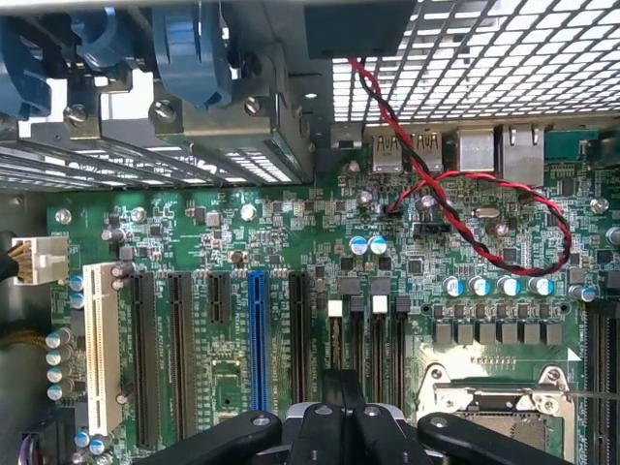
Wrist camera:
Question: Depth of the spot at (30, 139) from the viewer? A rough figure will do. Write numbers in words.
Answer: Nine centimetres.

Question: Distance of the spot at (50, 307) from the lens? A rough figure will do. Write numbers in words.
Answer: Twenty-one centimetres.

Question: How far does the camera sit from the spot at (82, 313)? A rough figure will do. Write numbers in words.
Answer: Twenty centimetres.

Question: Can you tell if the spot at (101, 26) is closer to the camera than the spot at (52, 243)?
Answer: Yes.

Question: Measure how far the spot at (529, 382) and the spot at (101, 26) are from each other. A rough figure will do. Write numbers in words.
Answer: Twenty-two centimetres.

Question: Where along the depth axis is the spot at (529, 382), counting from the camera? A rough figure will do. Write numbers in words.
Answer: Nineteen centimetres.

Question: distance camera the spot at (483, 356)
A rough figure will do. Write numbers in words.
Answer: Nineteen centimetres.

